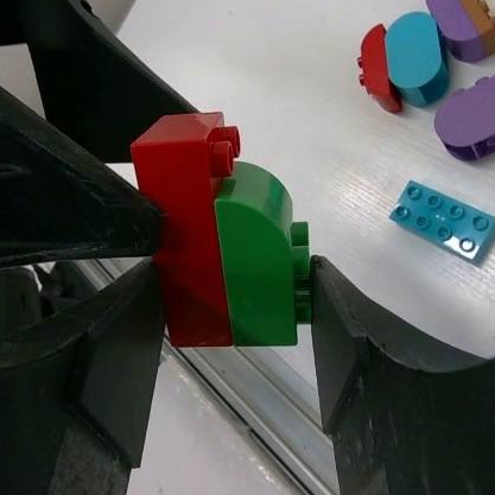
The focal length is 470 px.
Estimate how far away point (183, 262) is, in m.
0.128
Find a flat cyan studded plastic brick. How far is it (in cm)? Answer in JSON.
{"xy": [445, 221], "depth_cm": 30.9}
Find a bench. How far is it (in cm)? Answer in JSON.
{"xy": [281, 43], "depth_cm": 44.9}
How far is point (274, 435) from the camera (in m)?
0.369
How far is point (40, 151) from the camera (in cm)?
10.9
